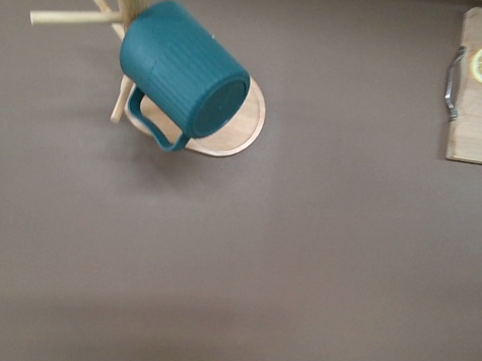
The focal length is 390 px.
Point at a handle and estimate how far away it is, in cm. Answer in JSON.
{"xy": [462, 49], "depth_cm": 62.4}
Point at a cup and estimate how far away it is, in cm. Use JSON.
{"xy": [178, 66], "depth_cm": 32.5}
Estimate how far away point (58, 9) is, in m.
0.564
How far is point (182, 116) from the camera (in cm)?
33.6
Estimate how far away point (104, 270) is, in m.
0.595
